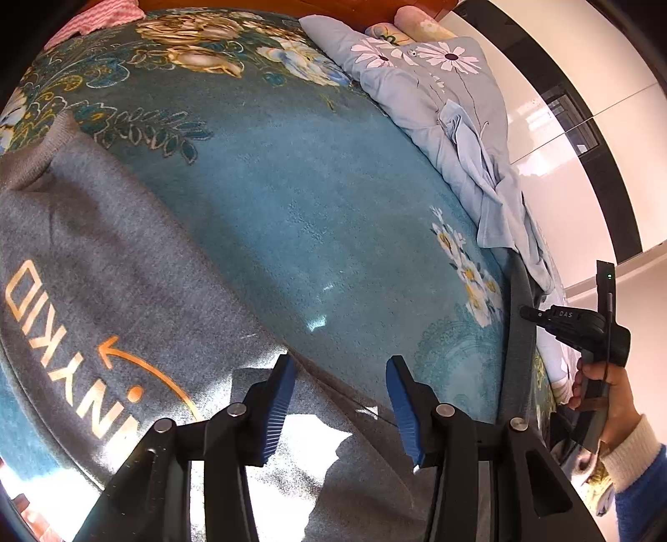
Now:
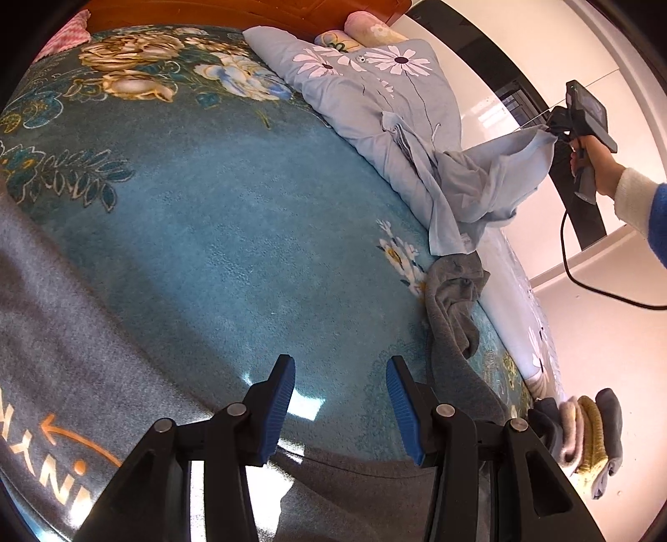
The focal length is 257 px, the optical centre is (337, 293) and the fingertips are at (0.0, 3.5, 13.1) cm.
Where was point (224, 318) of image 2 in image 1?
[299, 269]
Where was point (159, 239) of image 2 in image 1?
[241, 193]
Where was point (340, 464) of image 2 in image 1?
[391, 419]
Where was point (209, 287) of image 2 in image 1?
[287, 240]
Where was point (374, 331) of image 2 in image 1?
[426, 304]
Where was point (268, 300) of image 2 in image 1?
[338, 260]
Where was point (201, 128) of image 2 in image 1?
[272, 103]
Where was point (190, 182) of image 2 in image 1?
[267, 148]
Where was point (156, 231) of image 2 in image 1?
[238, 186]
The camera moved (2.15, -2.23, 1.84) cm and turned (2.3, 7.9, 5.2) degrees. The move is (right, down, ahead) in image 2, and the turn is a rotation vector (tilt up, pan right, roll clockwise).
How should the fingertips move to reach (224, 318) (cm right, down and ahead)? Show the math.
In image 1: (299, 269)
Lens distortion: too large to triangulate
Depth by eye ≈ 15.4 cm
Right of the camera ≈ -7.3 cm
Down from the camera ≈ 1.6 cm
From the fingertips = (right, down, depth) − fingertips = (-7.3, 1.6, 15.4) − (0.0, 3.5, 13.1) = (-7.3, -1.9, 2.3) cm
Between the fingers? no
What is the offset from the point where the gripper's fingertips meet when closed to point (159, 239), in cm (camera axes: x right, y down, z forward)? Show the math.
In image 1: (241, 193)
Lens distortion: too large to triangulate
Depth by eye ≈ 14.1 cm
Right of the camera ≈ -12.1 cm
Down from the camera ≈ -3.7 cm
From the fingertips = (right, down, depth) − fingertips = (-12.1, -3.7, 14.1) − (0.0, 3.5, 13.1) = (-12.1, -7.2, 1.0) cm
Between the fingers? no
